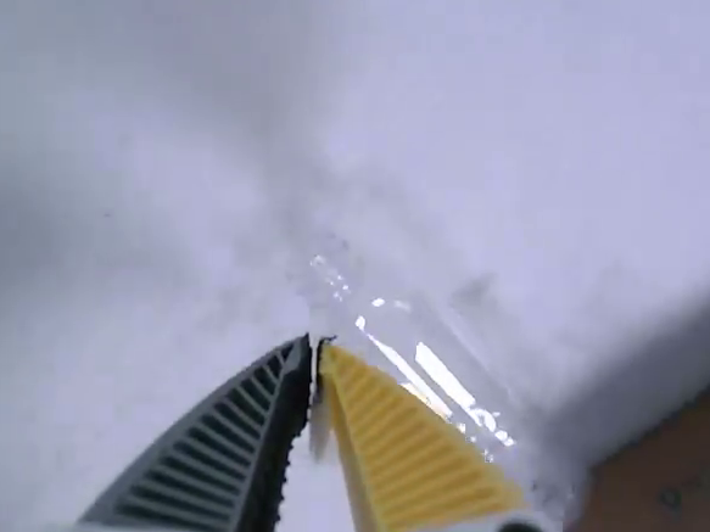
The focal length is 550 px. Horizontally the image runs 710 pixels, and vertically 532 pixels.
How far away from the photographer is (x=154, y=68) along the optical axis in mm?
156

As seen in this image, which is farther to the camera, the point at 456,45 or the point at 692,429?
the point at 692,429

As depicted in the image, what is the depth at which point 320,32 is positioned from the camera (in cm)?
15.8

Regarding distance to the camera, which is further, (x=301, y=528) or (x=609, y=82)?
(x=301, y=528)

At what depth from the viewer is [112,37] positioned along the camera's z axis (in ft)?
0.50

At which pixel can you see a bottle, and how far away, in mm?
(445, 376), 192 mm

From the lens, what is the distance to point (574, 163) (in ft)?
0.57

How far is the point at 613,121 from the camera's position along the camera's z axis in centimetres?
17.2

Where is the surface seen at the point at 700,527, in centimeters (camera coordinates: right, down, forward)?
(10.9, 8.2, 17.3)

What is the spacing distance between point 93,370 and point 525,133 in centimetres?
15.7

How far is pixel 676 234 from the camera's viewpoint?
18.5cm

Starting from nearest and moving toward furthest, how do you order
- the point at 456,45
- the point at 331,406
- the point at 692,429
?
1. the point at 331,406
2. the point at 456,45
3. the point at 692,429

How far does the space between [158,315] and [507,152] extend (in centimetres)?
12.2

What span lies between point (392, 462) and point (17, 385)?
0.14 m

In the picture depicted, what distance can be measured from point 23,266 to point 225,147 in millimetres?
72

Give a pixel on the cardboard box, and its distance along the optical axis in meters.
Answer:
[670, 487], 0.190 meters

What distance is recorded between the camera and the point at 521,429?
0.660 feet

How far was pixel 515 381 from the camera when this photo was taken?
0.641ft

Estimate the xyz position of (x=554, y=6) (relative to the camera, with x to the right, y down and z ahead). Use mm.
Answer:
(58, -75, 161)
